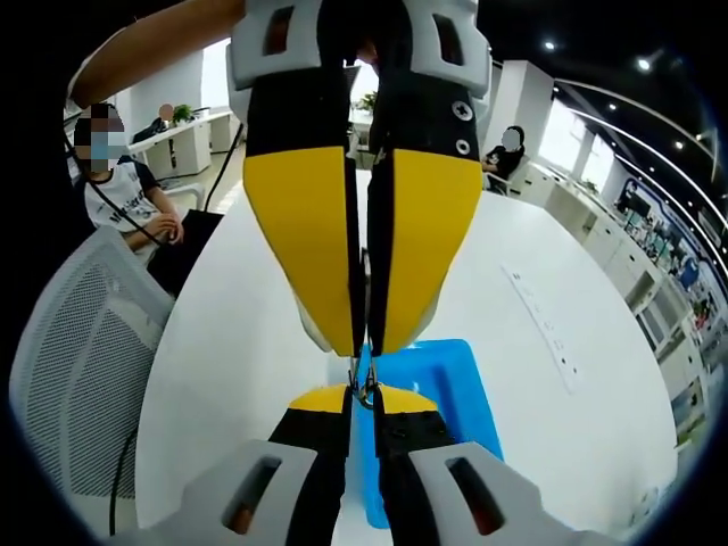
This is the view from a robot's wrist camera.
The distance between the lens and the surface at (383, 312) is 0.06 metres.
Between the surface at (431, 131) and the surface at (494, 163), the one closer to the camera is the surface at (431, 131).
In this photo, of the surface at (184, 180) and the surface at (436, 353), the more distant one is the surface at (184, 180).
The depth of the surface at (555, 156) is 3.14 metres.
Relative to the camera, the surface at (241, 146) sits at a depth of 3.46 metres.
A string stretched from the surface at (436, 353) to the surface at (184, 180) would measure 3.56 metres.
